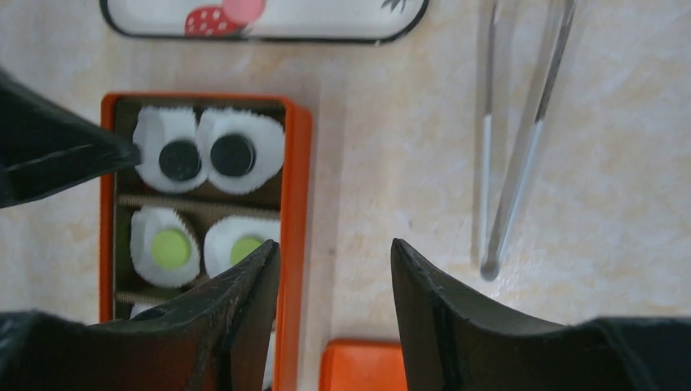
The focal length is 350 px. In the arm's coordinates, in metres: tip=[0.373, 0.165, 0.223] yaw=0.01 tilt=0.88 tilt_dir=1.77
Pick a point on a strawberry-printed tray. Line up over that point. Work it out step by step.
Strawberry-printed tray: at (372, 22)
Going straight down, the gripper lands at: (385, 216)
Offset right in the image ≈ -0.012 m
Offset up in the image ≈ 0.185 m
Image right, in the arm's axes = (cos(yaw), sin(yaw)) = (cos(0.01), sin(0.01)) = (1.000, 0.010)
Image up, in the arm's axes = (-sin(yaw), cos(yaw)) = (-0.010, 1.000)
Move = offset right × image right + offset up × image up = -0.012 × (1.000, 0.010) + 0.185 × (-0.010, 1.000) = (-0.014, 0.185) m
Target = tip + move = (0.373, 0.165) + (-0.014, 0.185) = (0.359, 0.350) m
Distance to move = √((-0.014)² + 0.185²) = 0.186 m
Lined up already (within 0.02 m)? 0.186 ≥ 0.02, so no
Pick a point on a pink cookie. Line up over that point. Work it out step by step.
Pink cookie: at (238, 15)
Going straight down, the gripper lands at: (385, 216)
Offset right in the image ≈ -0.152 m
Offset up in the image ≈ 0.205 m
Image right, in the arm's axes = (cos(yaw), sin(yaw)) = (cos(0.01), sin(0.01)) = (1.000, 0.010)
Image up, in the arm's axes = (-sin(yaw), cos(yaw)) = (-0.010, 1.000)
Move = offset right × image right + offset up × image up = -0.152 × (1.000, 0.010) + 0.205 × (-0.010, 1.000) = (-0.154, 0.203) m
Target = tip + move = (0.373, 0.165) + (-0.154, 0.203) = (0.219, 0.368) m
Distance to move = √((-0.154)² + 0.203²) = 0.255 m
Lined up already (within 0.02 m)? 0.255 ≥ 0.02, so no
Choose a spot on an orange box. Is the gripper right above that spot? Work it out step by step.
Orange box: at (298, 118)
Going straight down, the gripper lands at: (385, 216)
Offset right in the image ≈ -0.076 m
Offset up in the image ≈ 0.090 m
Image right, in the arm's axes = (cos(yaw), sin(yaw)) = (cos(0.01), sin(0.01)) = (1.000, 0.010)
Image up, in the arm's axes = (-sin(yaw), cos(yaw)) = (-0.010, 1.000)
Move = offset right × image right + offset up × image up = -0.076 × (1.000, 0.010) + 0.090 × (-0.010, 1.000) = (-0.077, 0.089) m
Target = tip + move = (0.373, 0.165) + (-0.077, 0.089) = (0.296, 0.254) m
Distance to move = √((-0.077)² + 0.089²) = 0.118 m
Lined up (within 0.02 m)? 0.118 ≥ 0.02, so no
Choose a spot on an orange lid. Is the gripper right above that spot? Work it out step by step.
Orange lid: at (361, 362)
Going straight down, the gripper lands at: (385, 216)
Offset right in the image ≈ -0.025 m
Offset up in the image ≈ -0.153 m
Image right, in the arm's axes = (cos(yaw), sin(yaw)) = (cos(0.01), sin(0.01)) = (1.000, 0.010)
Image up, in the arm's axes = (-sin(yaw), cos(yaw)) = (-0.010, 1.000)
Move = offset right × image right + offset up × image up = -0.025 × (1.000, 0.010) + (-0.153) × (-0.010, 1.000) = (-0.023, -0.153) m
Target = tip + move = (0.373, 0.165) + (-0.023, -0.153) = (0.350, 0.012) m
Distance to move = √((-0.023)² + (-0.153)²) = 0.155 m
Lined up (within 0.02 m)? 0.155 ≥ 0.02, so no
